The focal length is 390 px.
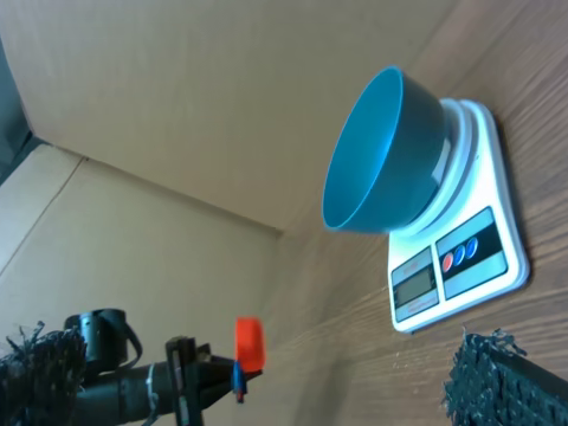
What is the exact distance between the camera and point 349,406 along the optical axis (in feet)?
1.442

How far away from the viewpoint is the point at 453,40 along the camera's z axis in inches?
19.29

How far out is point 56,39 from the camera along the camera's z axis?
73.0cm

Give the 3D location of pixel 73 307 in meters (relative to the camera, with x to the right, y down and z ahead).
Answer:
(-0.503, 0.225, 0.902)

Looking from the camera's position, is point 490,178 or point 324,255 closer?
point 490,178

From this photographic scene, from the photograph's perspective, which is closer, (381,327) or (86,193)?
(381,327)

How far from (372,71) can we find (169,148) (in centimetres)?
51.5

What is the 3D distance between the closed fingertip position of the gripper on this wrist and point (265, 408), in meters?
0.732

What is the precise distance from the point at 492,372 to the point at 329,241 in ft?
2.034

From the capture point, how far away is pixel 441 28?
0.534 m

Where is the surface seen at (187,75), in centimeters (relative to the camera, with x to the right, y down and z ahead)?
(-18.5, -26.5, 73.0)

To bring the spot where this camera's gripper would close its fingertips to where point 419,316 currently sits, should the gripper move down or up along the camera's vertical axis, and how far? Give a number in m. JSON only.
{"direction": "down", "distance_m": 0.058}

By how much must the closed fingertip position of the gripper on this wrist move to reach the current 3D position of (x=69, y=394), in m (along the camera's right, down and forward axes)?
(-0.047, 0.008, -0.008)

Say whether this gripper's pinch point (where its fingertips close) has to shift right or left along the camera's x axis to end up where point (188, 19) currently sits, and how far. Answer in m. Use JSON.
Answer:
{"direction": "left", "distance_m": 0.156}

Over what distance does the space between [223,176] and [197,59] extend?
334 millimetres

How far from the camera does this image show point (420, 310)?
345 mm

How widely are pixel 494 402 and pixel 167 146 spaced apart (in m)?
0.920

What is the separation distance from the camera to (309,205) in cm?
94.6

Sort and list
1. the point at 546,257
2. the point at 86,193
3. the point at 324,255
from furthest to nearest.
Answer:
1. the point at 86,193
2. the point at 324,255
3. the point at 546,257

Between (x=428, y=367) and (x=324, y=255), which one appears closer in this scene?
(x=428, y=367)

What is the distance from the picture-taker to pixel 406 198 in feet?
1.071

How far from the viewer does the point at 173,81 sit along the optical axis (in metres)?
0.752

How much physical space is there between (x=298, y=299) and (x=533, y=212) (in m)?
0.530

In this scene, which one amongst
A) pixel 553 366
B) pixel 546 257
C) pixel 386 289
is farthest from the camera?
pixel 386 289

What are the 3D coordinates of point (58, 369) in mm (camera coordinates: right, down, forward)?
(-50, 35, 83)

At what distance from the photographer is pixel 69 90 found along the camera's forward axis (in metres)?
0.836

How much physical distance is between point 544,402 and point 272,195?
92.7 cm
